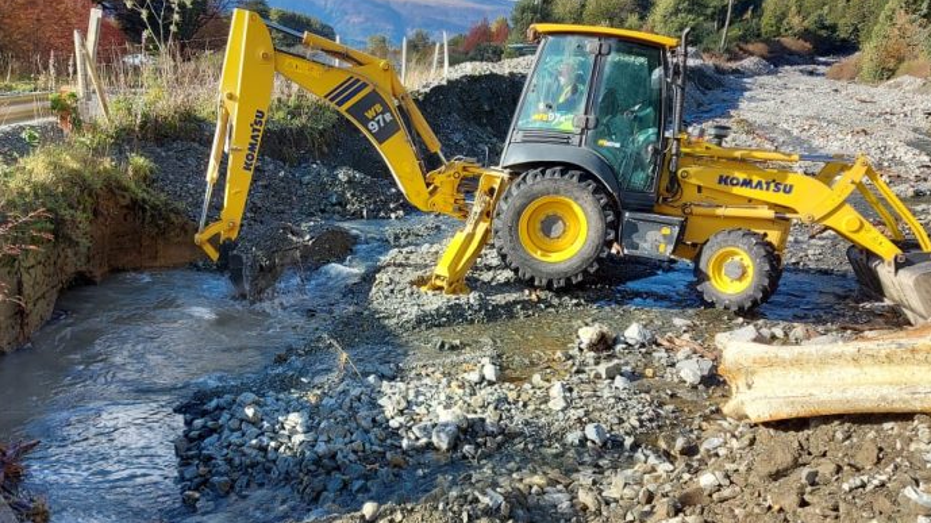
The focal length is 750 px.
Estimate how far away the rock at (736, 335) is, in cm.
576.6
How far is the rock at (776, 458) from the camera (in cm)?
399.6
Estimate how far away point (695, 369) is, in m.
5.64
